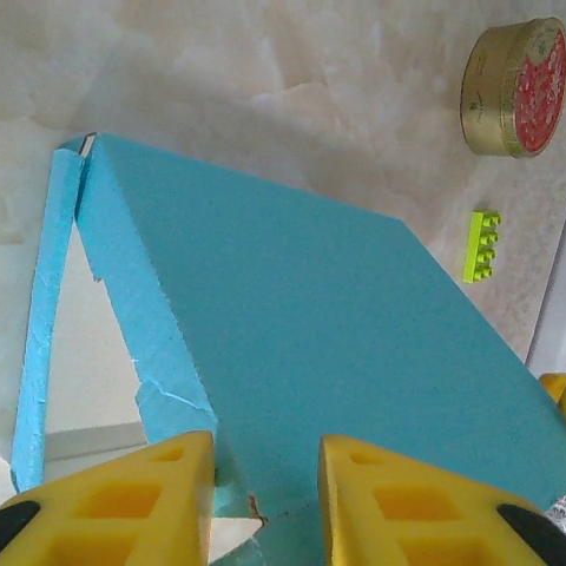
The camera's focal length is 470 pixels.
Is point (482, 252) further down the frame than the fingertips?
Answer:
No.
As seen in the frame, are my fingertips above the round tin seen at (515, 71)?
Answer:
No.
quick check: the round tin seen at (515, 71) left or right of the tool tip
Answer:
To line up with the round tin seen at (515, 71), the gripper must shift right.
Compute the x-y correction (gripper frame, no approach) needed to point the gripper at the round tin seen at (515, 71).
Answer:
In the gripper frame, pointing the fingers straight at the round tin seen at (515, 71) calls for a shift of 6.7 inches right and 2.6 inches up.
